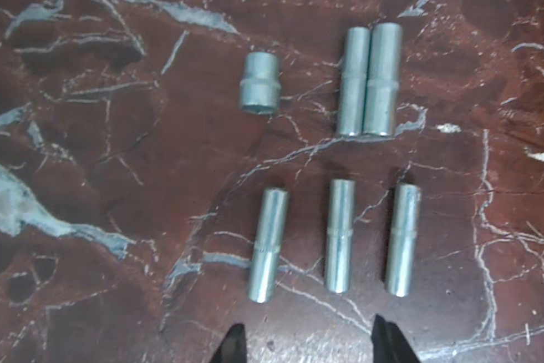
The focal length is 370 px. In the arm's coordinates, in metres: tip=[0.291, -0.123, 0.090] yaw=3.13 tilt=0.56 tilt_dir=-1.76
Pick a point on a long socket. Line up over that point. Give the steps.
Long socket: pixel (274, 201)
Going straight down, the gripper lands at: (292, 259)
Gap right in the image: about -0.008 m
Gap up in the image: about 0.026 m
Image right, in the arm's axes = (cos(yaw), sin(yaw)) = (cos(3.13), sin(3.13)) = (-1.000, 0.012)
Image up, in the arm's axes = (-sin(yaw), cos(yaw)) = (-0.012, -1.000)
Move = gap right * image right + gap up * image up = -0.008 * (-1.000, 0.012) + 0.026 * (-0.012, -1.000) = (0.008, -0.026) m
Target = tip + move = (0.291, -0.123) + (0.008, -0.026) = (0.299, -0.149) m
Distance to move = sqrt(0.008^2 + (-0.026)^2) = 0.027 m
Lined up already (within 0.02 m)? 0.027 >= 0.02, so no
